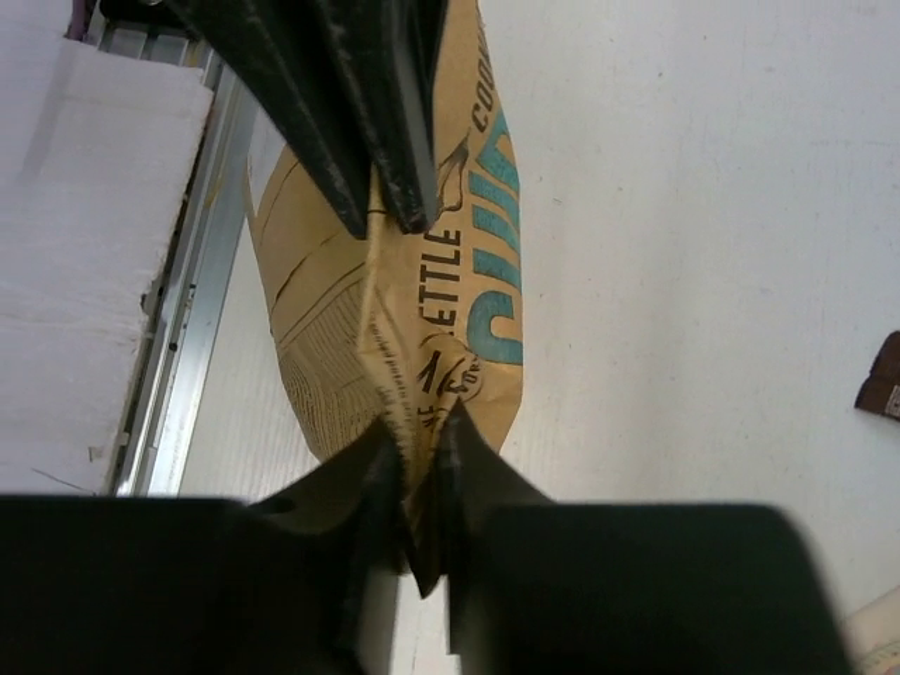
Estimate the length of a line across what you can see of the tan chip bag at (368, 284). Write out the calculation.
Actual size: about 7.6 cm
Edge pixels: (269, 306), (518, 253)
Size in pixels = sqrt((518 - 269)^2 + (306 - 253)^2) = 255 px
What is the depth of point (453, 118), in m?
0.14
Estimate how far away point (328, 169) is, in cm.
9.9
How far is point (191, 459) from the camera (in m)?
0.33
